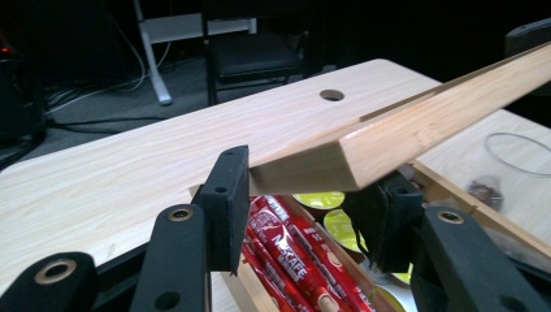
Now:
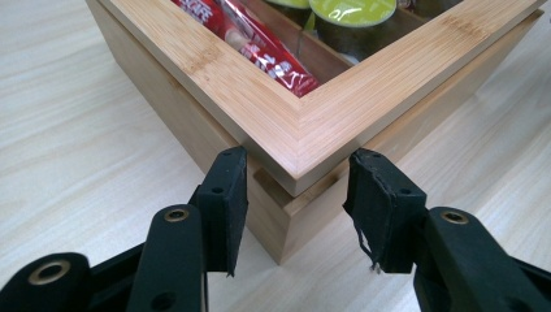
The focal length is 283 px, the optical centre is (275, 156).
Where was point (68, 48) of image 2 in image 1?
hidden
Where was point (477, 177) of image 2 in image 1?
out of view
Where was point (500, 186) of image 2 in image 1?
out of view
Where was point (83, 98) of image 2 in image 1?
hidden
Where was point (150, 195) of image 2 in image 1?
out of view
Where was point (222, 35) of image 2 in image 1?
[316, 295]
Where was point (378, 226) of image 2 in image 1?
on the gripper
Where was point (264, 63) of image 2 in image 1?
out of view
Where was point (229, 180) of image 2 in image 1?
on the gripper
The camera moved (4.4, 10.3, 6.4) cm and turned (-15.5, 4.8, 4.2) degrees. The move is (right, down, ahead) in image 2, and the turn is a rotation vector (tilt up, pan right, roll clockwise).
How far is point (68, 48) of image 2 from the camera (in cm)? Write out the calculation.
Same point in image 1: hidden, so can't triangulate
Depth by eye ≈ 26.1 cm
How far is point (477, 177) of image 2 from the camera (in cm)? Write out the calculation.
Same point in image 1: out of view, so can't triangulate
Depth by eye ≈ 20.0 cm
